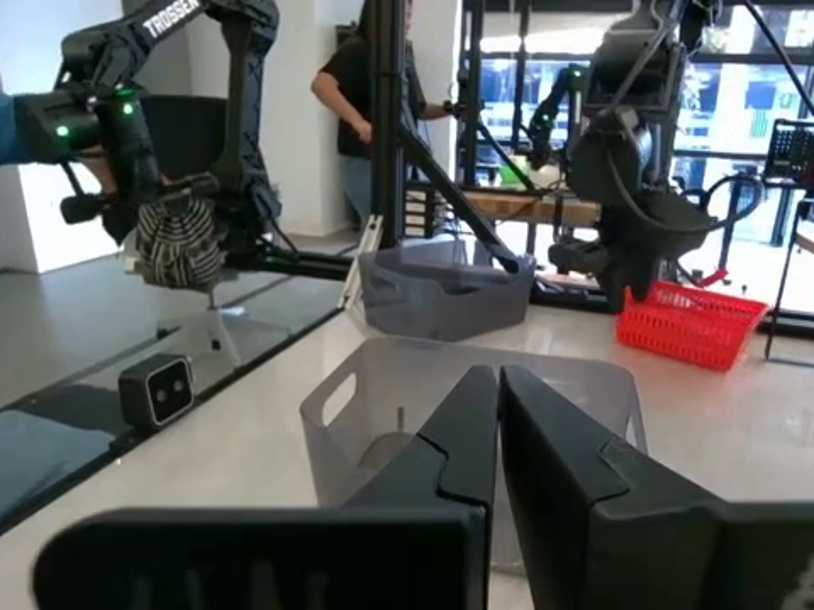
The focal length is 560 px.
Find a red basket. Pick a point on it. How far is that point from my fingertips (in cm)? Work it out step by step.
Where the fingertips would meet: pixel (513, 402), depth ≈ 10.9 cm
Red basket: pixel (691, 324), depth ≈ 60.3 cm
Ahead = object depth − fingertip depth = 60.3 − 10.9 = 49.4 cm
Right of the fingertips ≈ 24.0 cm
Down from the fingertips ≈ 0.0 cm
Distance = √(ahead² + right² + down²) = √(49.4² + 24.0² + 0.0²) = 54.9 cm
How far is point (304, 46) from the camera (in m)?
3.49
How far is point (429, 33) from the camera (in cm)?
283.7
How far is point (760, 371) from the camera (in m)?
0.59
